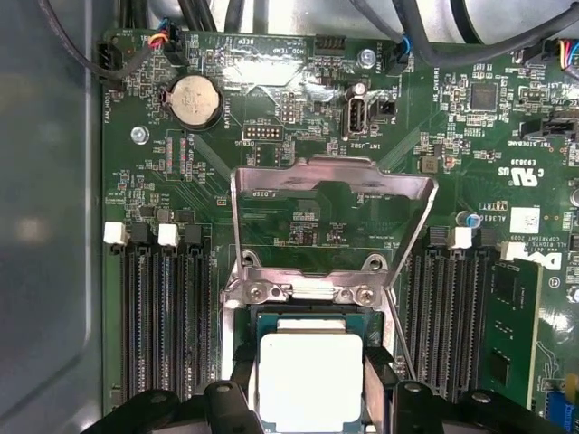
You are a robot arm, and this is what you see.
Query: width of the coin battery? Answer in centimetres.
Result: 2.5
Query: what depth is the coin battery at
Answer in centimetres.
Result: 14.6
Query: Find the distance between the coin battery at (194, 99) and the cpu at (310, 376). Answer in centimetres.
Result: 12.2
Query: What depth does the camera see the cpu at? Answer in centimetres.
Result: 14.4
